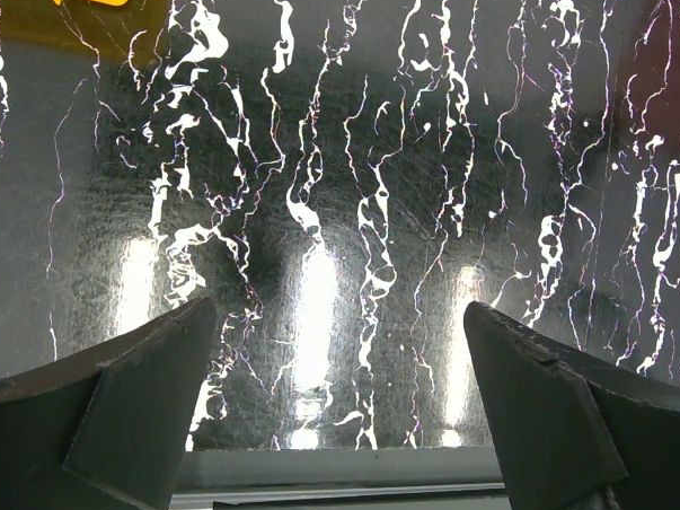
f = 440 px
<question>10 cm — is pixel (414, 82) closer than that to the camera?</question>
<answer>No.</answer>
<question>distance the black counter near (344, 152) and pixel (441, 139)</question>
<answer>A straight line from the black counter near (344, 152) to pixel (441, 139) would be 8.2 cm long.</answer>
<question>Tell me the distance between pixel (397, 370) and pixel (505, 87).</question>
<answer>The straight-line distance between pixel (397, 370) and pixel (505, 87) is 25.0 cm.</answer>
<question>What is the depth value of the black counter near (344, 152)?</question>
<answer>Seen from the camera, the black counter near (344, 152) lies at a depth of 33.1 cm.</answer>
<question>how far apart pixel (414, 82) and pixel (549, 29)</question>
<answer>Taking depth into account, pixel (414, 82) and pixel (549, 29) are 13.9 cm apart.</answer>
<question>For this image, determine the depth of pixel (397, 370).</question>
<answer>Relative to the camera, pixel (397, 370) sits at a depth of 34.6 cm.</answer>
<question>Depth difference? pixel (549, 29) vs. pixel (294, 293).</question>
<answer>Relative to pixel (294, 293), pixel (549, 29) is further back by 5.0 cm.</answer>
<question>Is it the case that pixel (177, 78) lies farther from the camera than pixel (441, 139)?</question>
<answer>No.</answer>
